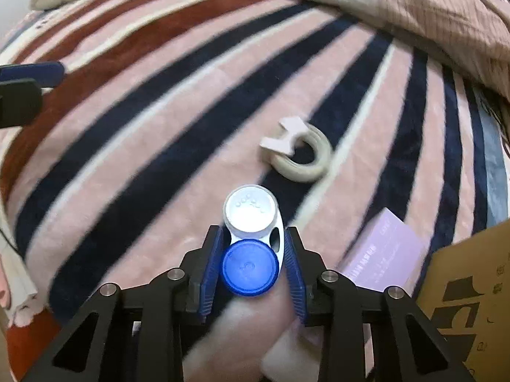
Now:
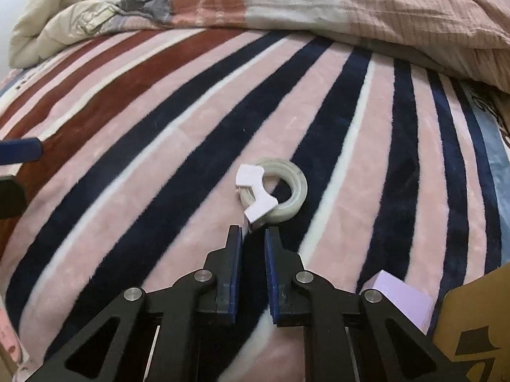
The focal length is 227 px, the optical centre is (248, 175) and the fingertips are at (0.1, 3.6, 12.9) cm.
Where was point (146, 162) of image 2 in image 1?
[186, 92]
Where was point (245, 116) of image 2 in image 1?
[279, 67]
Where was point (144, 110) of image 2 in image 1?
[183, 48]
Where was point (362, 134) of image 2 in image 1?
[377, 100]
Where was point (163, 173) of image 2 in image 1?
[202, 103]
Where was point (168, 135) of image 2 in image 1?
[207, 73]
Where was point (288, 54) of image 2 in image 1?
[318, 23]
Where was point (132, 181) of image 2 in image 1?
[170, 107]
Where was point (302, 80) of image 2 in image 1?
[329, 48]
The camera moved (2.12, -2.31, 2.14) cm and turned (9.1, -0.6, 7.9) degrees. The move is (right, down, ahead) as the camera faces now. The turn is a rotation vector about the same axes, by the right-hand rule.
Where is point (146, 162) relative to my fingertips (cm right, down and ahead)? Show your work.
Same point in image 1: (186, 92)
Lens distortion: small
With the camera's turn undone = (186, 92) rotated by (-9.1, 0.6, -7.9) degrees = (183, 140)
Parallax in x = 183 - 146 = 37 px
Pixels from centre = 183 - 248 = -65 px
Depth = (focal length * move right - pixels from centre * move ahead) / parallax = (227 * 2.12 - (-65) * 2.14) / 37 = (481.24 - (-139.1)) / 37 = 620.34 / 37 = 16.8 cm
Right of the camera ≈ -8.2 cm
Down from the camera ≈ -1.0 cm
Offset = (right, down, depth) - fingertips = (-8.2, -1.0, 16.8) - (0.1, 3.6, 12.9) = (-8.3, -4.6, 3.9) cm
Between the fingers? no
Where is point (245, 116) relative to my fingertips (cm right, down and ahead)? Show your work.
Same point in image 1: (279, 67)
Lens distortion: small
With the camera's turn undone = (279, 67) rotated by (-9.1, 0.6, -7.9) degrees = (268, 105)
Parallax in x = 268 - 245 = 23 px
Pixels from centre = 268 - 248 = 20 px
Depth = (focal length * move right - pixels from centre * move ahead) / parallax = (227 * 2.12 - 20 * 2.14) / 23 = (481.24 - 42.8) / 23 = 438.44 / 23 = 19.1 cm
Right of the camera = (x - centre x) * depth / focal length = (245 - 248) * 19.1 / 227 = -0.3 cm
Down from the camera = (y - centre y) * depth / focal length = (116 - 175) * 19.1 / 227 = -5.0 cm
Offset = (right, down, depth) - fingertips = (-0.3, -5.0, 19.1) - (0.1, 3.6, 12.9) = (-0.4, -8.6, 6.2) cm
Between the fingers? no
